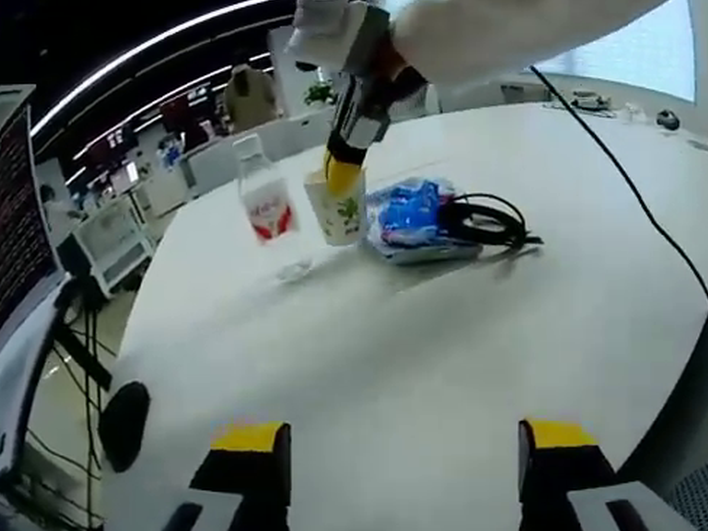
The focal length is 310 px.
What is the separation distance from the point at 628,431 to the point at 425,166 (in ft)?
1.931

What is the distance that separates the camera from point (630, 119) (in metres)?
0.879

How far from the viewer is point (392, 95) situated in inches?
8.90

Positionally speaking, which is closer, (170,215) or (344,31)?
(344,31)

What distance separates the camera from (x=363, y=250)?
15.21 inches

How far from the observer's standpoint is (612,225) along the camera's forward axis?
0.299 metres

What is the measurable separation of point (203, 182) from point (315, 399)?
1.101 m

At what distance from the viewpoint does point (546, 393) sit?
16.9cm

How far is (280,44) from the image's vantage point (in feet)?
15.346

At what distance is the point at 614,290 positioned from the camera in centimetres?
21.8

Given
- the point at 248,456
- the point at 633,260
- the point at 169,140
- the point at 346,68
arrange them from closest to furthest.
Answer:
1. the point at 248,456
2. the point at 346,68
3. the point at 633,260
4. the point at 169,140

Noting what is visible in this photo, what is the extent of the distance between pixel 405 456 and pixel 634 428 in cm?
16.3

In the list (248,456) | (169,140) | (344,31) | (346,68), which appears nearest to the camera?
(248,456)

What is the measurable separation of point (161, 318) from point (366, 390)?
0.353 m

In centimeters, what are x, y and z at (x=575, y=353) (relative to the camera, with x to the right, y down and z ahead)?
(17.0, 6.7, 18.5)

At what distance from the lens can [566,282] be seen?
24.8 cm

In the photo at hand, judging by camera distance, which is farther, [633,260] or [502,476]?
[633,260]

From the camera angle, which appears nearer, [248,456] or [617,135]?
[248,456]

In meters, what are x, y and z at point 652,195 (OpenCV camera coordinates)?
(0.513, -0.144, 0.337)

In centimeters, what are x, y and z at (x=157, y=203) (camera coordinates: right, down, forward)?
(-355.5, -114.5, 459.0)

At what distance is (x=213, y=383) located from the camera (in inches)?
10.45

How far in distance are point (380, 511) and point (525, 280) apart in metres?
0.242

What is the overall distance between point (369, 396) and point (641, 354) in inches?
8.96
